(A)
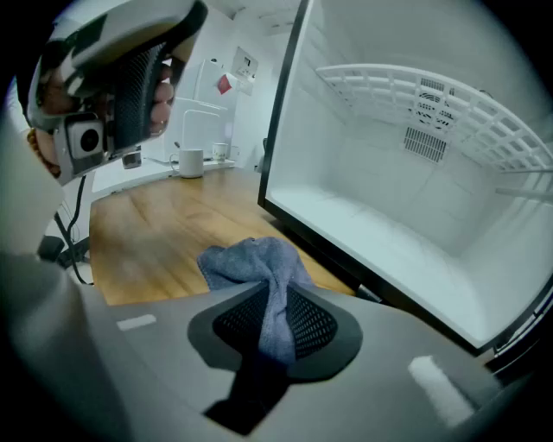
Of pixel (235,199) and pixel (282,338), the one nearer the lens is pixel (282,338).
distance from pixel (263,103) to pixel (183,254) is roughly 265 centimeters
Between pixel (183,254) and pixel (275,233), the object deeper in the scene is pixel (275,233).
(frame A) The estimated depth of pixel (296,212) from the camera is 18 centimeters.
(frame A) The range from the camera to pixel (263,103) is 183 centimeters.
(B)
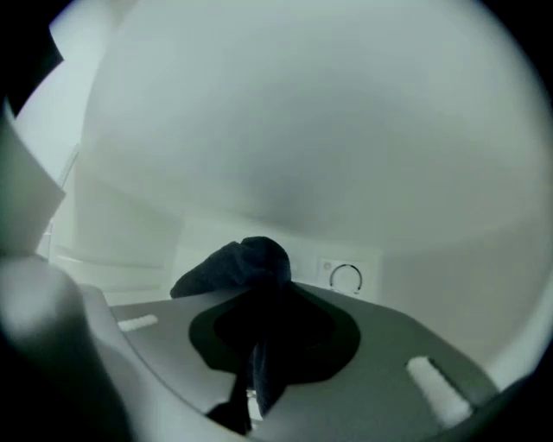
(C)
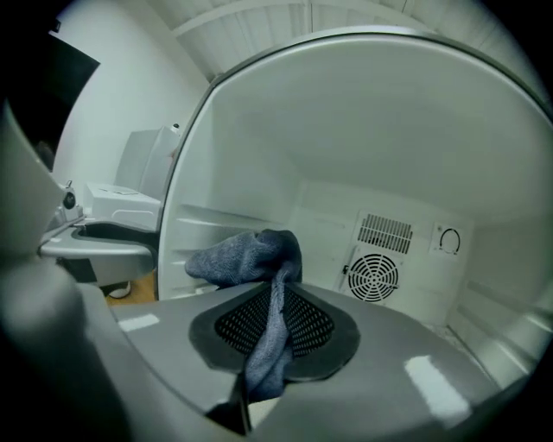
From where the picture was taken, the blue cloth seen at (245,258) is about 10 centimeters away.
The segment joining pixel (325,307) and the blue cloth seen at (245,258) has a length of 7 centimeters.
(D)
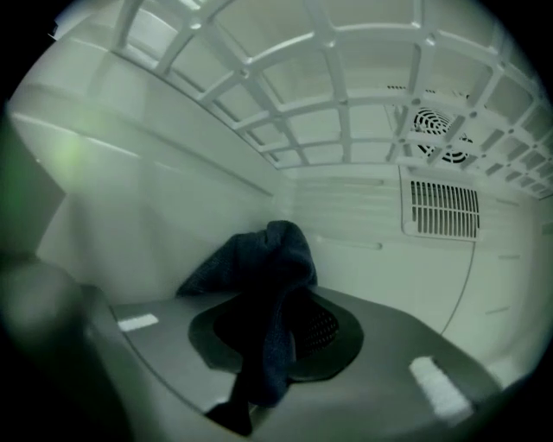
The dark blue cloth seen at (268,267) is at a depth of 9 centimeters.
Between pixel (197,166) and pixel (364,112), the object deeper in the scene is pixel (364,112).
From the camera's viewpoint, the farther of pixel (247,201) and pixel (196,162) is pixel (247,201).
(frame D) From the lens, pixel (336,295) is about 7 centimeters away.
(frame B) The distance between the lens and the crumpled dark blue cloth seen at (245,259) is 10 centimeters.
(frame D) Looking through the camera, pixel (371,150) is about 11 centimeters away.
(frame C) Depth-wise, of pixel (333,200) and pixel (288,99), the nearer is pixel (288,99).
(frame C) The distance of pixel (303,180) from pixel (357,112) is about 17 centimeters.
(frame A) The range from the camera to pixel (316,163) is 25 centimeters.
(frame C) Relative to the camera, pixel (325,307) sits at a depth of 6 centimeters.
